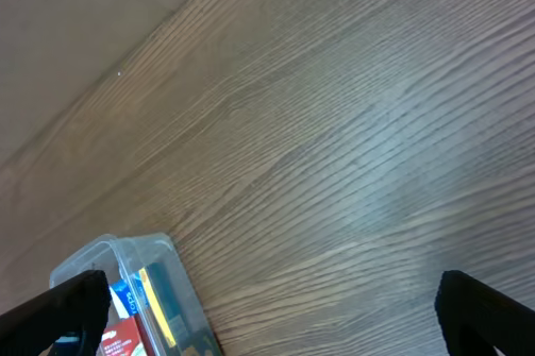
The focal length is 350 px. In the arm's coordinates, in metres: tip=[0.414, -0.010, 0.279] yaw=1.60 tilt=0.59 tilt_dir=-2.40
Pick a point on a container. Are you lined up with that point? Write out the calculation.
Container: at (137, 258)
Where the gripper would land: (381, 199)
Gap right in the image ≈ -0.276 m
Gap up in the image ≈ -0.080 m
Image right, in the arm's axes = (cos(yaw), sin(yaw)) = (cos(1.60), sin(1.60)) = (-0.029, 1.000)
Image up, in the arm's axes = (-sin(yaw), cos(yaw)) = (-1.000, -0.029)
Move = gap right × image right + gap up × image up = -0.276 × (-0.029, 1.000) + (-0.080) × (-1.000, -0.029) = (0.088, -0.274) m
Target = tip + move = (0.414, -0.010) + (0.088, -0.274) = (0.502, -0.284) m
Distance to move = √(0.088² + (-0.274)²) = 0.288 m
Lined up (within 0.02 m)? 0.288 ≥ 0.02, so no
